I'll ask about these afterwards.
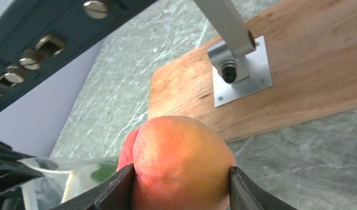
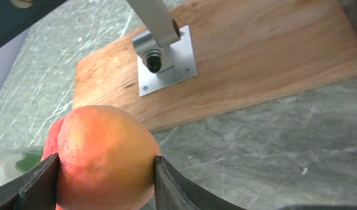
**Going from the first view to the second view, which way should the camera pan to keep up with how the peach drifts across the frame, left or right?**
left

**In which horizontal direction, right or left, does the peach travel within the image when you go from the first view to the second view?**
left

